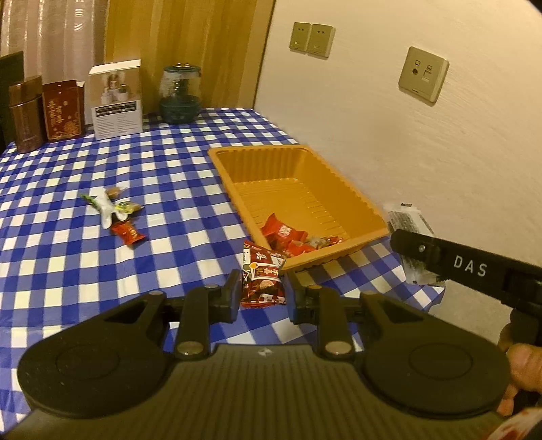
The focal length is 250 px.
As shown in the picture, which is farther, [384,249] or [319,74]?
[319,74]

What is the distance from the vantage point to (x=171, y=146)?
54.9 centimetres

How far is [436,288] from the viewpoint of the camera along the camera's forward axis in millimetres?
339

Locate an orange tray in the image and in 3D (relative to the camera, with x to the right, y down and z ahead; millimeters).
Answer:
(352, 200), at (147, -22, 401)

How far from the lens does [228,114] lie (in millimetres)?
756

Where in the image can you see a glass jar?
[180,95]

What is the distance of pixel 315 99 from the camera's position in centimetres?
58.0

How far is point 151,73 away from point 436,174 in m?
0.749

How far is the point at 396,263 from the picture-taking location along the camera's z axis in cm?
37.4

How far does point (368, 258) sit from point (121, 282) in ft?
1.174

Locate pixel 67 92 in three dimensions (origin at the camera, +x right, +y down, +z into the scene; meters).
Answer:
(-0.485, -0.301, 0.429)

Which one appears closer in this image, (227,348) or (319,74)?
(227,348)

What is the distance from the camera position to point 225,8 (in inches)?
22.16

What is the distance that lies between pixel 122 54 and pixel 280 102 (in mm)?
496

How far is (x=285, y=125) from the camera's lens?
71.4 cm

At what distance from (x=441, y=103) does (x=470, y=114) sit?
5.6 cm

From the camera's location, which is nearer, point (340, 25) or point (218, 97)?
point (340, 25)

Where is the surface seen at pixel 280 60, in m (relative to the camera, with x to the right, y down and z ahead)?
(0.050, -0.464, 0.665)

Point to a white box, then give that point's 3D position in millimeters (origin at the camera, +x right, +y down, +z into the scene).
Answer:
[117, 102], at (-355, -271, 496)

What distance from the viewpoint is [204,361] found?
0.180 feet
